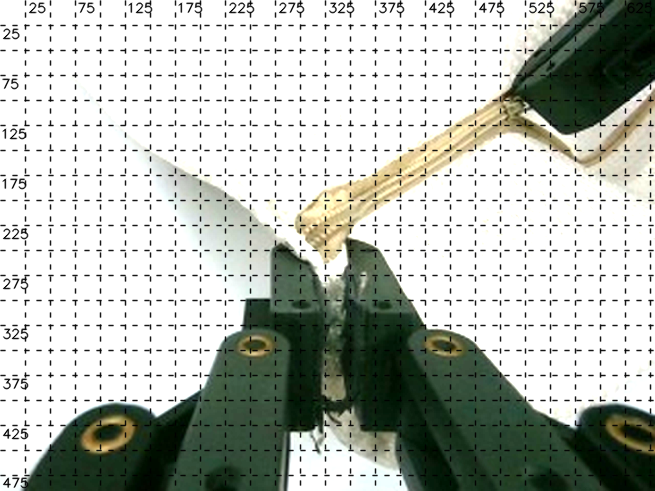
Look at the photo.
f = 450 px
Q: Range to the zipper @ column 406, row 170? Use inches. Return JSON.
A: {"value_in": 5.5}
